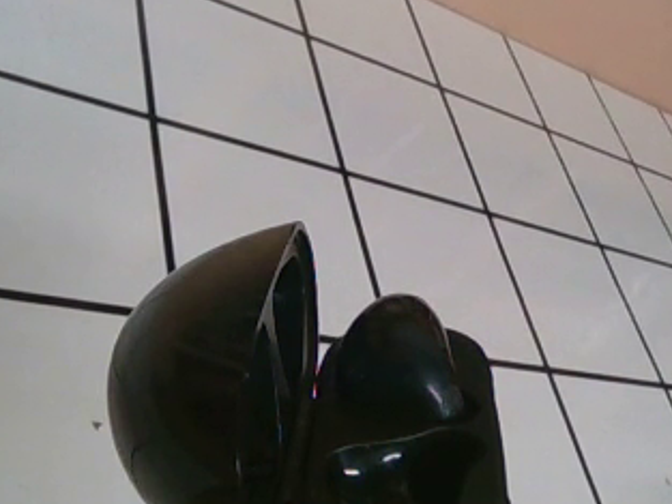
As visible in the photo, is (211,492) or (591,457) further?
(591,457)

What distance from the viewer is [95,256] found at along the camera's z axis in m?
0.30

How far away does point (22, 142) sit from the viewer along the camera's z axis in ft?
1.04

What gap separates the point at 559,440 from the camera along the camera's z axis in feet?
1.28

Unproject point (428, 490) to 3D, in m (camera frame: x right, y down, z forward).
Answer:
(0.009, 0.022, 0.079)

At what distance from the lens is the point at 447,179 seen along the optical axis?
1.551ft

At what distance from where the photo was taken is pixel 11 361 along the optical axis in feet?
0.86

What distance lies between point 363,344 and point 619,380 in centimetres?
40.2

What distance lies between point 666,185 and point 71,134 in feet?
1.59

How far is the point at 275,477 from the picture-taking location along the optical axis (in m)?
0.08

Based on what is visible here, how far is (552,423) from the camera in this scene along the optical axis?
396 millimetres

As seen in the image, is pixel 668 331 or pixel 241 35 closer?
pixel 241 35

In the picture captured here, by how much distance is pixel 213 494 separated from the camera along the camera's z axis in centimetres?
7.3

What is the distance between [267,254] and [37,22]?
30.8cm

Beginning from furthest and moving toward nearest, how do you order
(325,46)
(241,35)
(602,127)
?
(602,127), (325,46), (241,35)

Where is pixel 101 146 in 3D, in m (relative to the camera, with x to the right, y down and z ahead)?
(-0.091, -0.041, 0.339)

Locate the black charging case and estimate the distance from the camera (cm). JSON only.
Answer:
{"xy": [391, 477], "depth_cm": 7.8}
